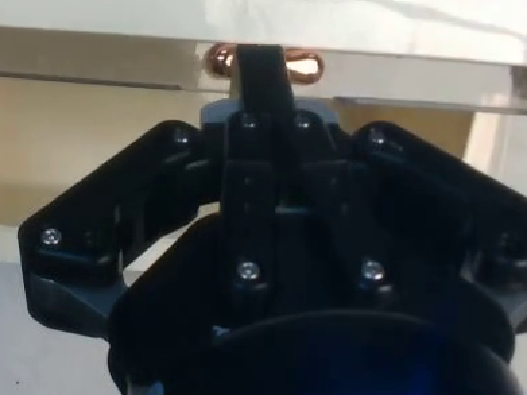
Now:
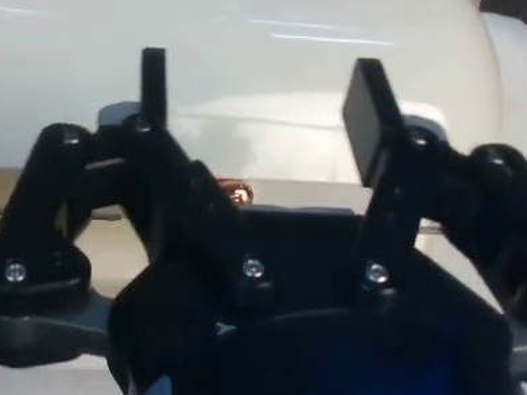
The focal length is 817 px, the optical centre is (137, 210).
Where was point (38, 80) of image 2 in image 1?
out of view
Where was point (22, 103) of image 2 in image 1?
out of view
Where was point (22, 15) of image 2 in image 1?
out of view
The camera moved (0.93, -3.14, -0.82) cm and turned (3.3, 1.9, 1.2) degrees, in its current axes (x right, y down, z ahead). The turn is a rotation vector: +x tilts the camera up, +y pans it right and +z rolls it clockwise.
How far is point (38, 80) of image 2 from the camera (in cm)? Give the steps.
In image 1: out of view, so can't triangulate
Depth ≈ 32.9 cm
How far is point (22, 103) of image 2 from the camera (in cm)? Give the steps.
In image 1: out of view, so can't triangulate
Depth ≈ 32.7 cm
